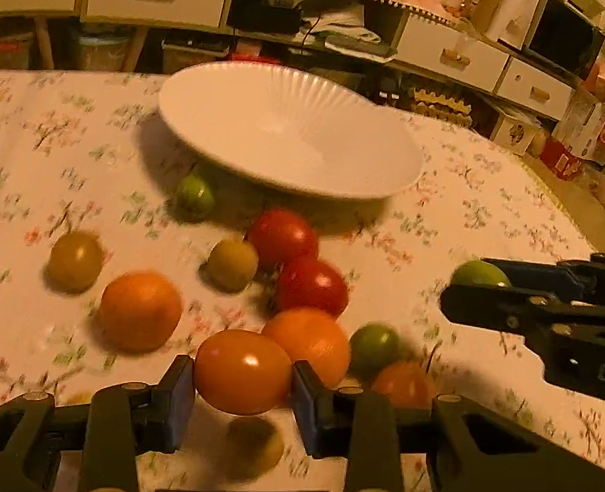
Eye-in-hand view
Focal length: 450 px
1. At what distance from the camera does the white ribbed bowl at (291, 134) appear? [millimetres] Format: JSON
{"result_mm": 388}
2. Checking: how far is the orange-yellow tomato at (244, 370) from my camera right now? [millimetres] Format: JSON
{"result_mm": 136}
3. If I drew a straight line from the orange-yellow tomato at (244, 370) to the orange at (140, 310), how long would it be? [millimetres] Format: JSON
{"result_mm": 69}
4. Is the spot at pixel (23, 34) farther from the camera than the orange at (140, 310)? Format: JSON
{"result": true}
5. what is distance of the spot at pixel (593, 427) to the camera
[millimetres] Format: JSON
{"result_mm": 235}
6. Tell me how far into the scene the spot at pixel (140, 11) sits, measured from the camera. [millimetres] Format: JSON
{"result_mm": 1007}
